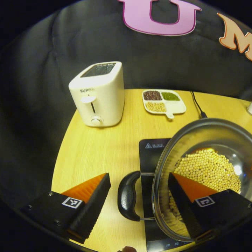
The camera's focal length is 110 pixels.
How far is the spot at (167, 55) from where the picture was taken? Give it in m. 0.313 m
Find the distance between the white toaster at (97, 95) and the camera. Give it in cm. 22.5 cm
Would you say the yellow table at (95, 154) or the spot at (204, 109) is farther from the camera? The spot at (204, 109)
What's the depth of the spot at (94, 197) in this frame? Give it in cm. 8.7 cm
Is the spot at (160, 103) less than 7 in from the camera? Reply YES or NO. NO
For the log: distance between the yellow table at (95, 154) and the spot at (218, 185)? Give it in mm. 270 mm
